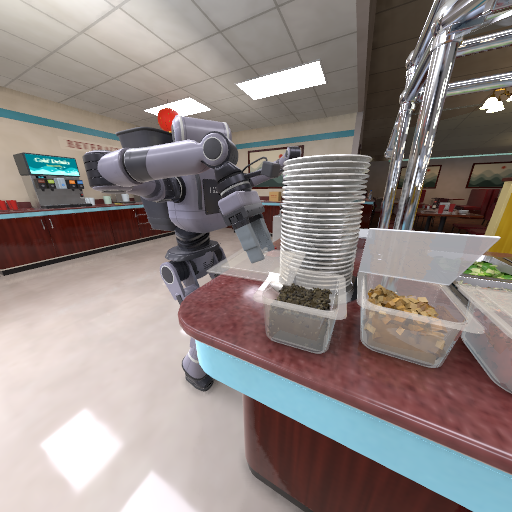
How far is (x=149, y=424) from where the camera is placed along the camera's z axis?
3.265ft

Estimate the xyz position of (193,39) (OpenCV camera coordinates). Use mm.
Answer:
(-648, -2244, 2008)

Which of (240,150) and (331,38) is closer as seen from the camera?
(331,38)

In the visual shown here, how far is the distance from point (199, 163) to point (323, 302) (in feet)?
1.19

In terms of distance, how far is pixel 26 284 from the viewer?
2509mm

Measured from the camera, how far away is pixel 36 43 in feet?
6.71

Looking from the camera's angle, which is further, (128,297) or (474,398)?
(128,297)

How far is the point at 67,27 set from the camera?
6.069 ft

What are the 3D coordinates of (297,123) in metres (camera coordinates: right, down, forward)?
(0.958, -3.058, 4.470)

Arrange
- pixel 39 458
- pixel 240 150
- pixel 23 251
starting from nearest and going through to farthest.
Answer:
pixel 39 458 < pixel 23 251 < pixel 240 150

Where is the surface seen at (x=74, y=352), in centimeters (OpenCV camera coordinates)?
(-135.3, 71.9, 144.4)

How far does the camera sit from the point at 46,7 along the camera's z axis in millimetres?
1648

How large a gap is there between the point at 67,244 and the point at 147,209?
138.34 inches

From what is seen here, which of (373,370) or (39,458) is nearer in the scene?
(373,370)

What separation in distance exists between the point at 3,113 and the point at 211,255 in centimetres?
450.7

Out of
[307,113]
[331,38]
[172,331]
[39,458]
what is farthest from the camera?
[307,113]

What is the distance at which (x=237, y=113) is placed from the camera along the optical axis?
3947mm

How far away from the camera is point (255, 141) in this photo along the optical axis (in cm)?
501.9

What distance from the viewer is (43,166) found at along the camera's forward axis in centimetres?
304.7

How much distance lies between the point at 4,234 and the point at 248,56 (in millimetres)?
3971

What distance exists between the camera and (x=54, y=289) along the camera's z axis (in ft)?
7.79

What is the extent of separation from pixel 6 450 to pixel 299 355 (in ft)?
5.03

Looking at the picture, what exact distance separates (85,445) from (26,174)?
4.06m
